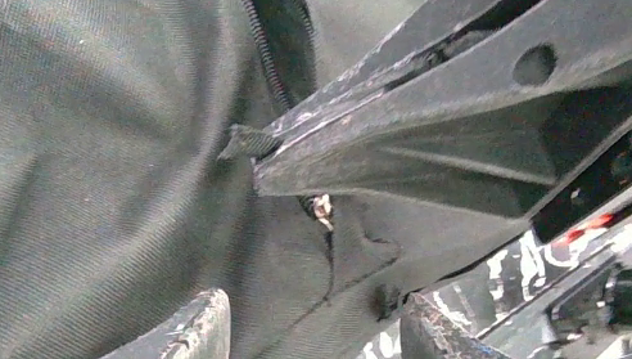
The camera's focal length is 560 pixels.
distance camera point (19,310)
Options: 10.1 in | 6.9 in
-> 6.9 in
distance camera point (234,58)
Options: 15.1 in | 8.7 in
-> 8.7 in
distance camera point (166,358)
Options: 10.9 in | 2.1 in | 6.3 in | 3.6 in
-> 3.6 in
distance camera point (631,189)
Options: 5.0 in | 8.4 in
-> 5.0 in
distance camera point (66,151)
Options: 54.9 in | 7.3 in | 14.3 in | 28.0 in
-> 7.3 in
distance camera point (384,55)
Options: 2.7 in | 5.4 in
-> 5.4 in
